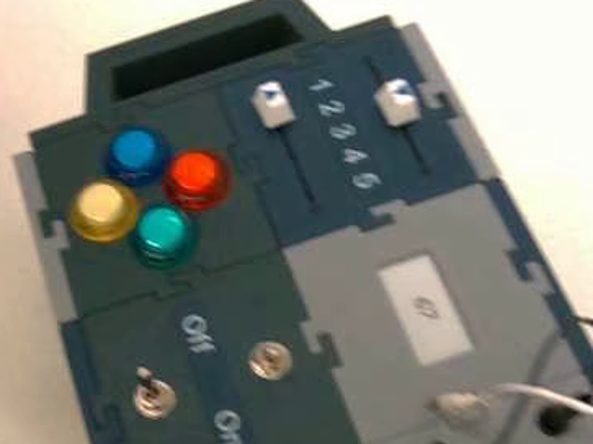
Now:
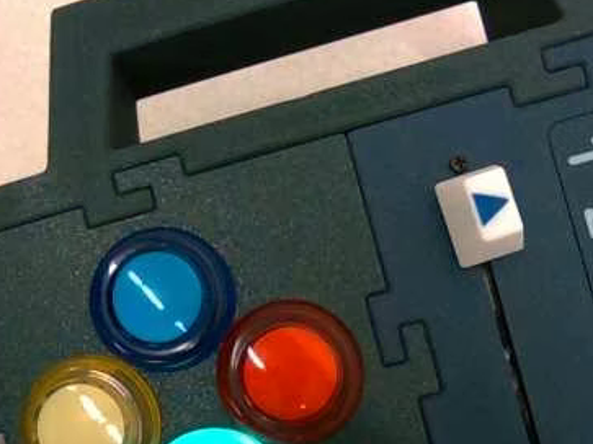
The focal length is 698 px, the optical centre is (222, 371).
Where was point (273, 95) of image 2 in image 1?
hidden
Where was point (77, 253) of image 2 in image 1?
[98, 141]
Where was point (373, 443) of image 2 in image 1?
[236, 204]
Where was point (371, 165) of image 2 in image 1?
[227, 98]
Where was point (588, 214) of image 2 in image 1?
[322, 107]
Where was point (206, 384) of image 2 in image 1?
[159, 186]
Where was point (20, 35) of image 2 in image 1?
[61, 109]
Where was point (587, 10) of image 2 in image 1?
[313, 36]
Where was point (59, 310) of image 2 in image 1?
[89, 166]
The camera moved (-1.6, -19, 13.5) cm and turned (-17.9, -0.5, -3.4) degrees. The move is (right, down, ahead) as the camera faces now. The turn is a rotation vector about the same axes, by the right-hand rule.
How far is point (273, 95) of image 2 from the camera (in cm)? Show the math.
Same point in image 1: hidden, so can't triangulate
Depth by eye ~ 24.4 cm
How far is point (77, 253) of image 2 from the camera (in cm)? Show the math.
Same point in image 1: (98, 141)
Lens distortion: small
Corrected for the turn = (98, 141) rotated by (17.9, 0.5, 3.4) degrees = (106, -147)
Shift in y = -147 - 253 = -400 px
Pixels from centre = -147 - 371 = -518 px
Depth = (focal length * move down - pixels from centre * move ahead) / shift = (698 * (-19) - (-518) * 13.5) / (-400) = (-13262 - (-6993)) / (-400) = -6269 / (-400) = 15.7 cm
